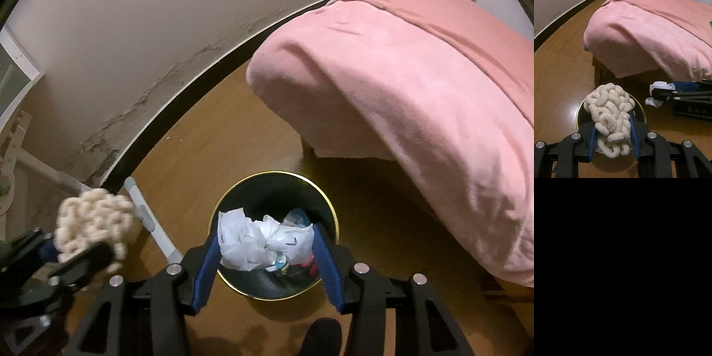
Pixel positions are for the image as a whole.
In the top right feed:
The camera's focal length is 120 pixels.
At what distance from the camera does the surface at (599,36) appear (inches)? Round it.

Maybe 13 inches.

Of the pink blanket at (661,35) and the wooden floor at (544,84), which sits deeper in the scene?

Looks like the wooden floor.

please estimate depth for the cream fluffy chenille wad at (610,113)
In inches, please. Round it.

Maybe 4 inches.

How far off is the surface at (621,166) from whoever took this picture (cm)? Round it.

I'd say 52 centimeters.

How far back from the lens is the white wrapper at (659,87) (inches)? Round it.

Depth: 7 inches.

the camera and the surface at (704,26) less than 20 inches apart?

no

